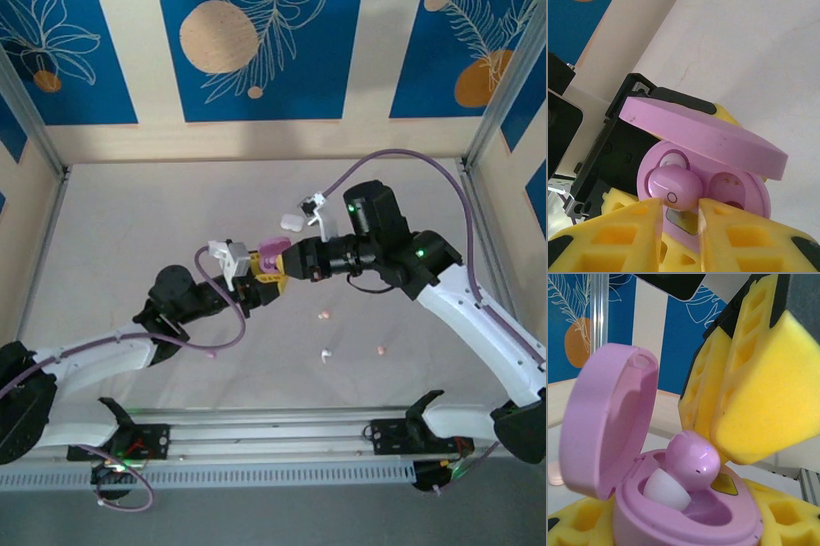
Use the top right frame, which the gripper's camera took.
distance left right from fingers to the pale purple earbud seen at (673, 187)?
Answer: 3 millimeters to the left
